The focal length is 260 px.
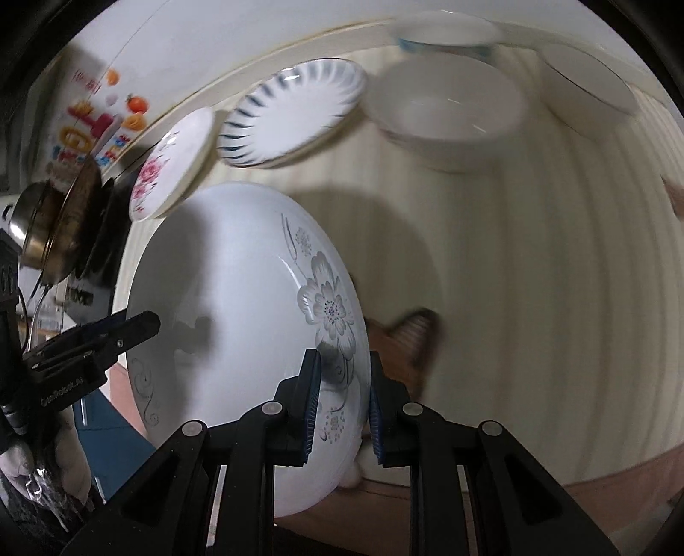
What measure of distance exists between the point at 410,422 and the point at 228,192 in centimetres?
13.7

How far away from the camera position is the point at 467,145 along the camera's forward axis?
13.2cm

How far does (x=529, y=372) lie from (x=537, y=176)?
0.148 m

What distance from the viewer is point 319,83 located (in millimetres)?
254

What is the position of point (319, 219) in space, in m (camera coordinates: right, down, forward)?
(-0.016, -0.057, 0.211)

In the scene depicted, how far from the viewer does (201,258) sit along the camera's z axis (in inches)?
6.28

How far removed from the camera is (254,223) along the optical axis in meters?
0.137

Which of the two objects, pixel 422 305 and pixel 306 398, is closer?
pixel 306 398

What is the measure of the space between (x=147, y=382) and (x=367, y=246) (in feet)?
0.666

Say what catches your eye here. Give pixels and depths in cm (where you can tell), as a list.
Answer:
- pink-flowered plate (171, 171): 34.5 cm
- striped cream table (535, 265): 14.4 cm
- blue-striped plate (291, 111): 25.8 cm
- metal pot (43, 227)

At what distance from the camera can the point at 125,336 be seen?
0.478ft

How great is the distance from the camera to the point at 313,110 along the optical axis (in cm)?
24.5

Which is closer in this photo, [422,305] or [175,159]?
[422,305]

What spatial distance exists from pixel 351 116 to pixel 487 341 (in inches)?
9.21

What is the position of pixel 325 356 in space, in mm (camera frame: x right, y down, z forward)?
(-6, 31, 117)

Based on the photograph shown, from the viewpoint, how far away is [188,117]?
1.086 feet

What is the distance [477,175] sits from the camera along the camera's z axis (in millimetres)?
168

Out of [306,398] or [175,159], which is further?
[175,159]
